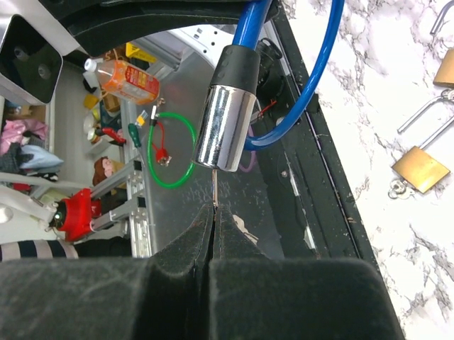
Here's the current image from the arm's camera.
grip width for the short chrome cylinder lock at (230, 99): 2 centimeters
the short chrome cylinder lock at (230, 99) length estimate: 6 centimeters
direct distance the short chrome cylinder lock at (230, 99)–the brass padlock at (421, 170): 38 centimeters
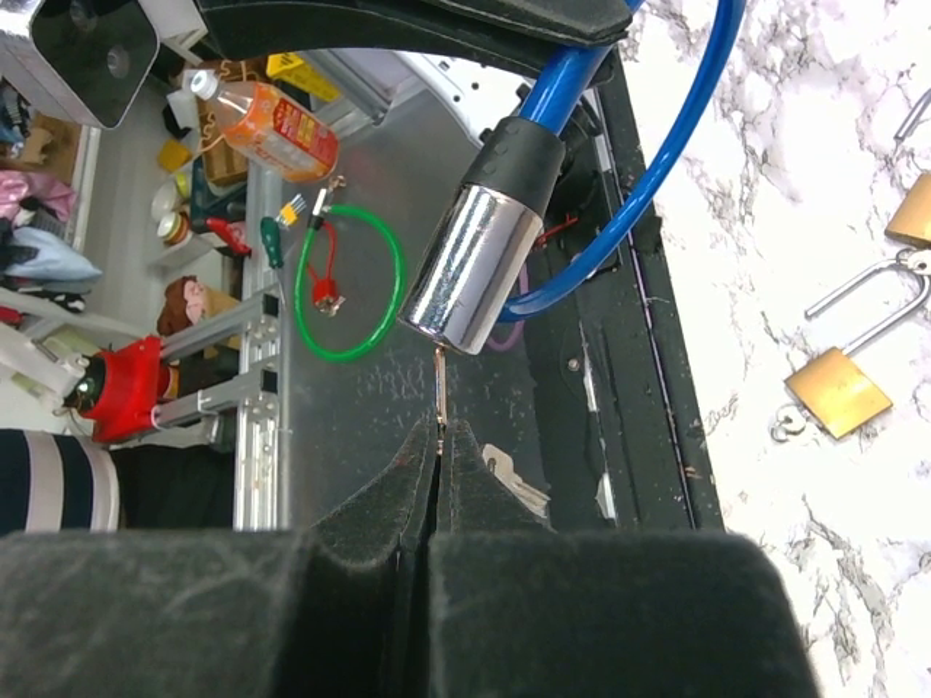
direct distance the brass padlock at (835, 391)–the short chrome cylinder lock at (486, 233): 40 centimeters
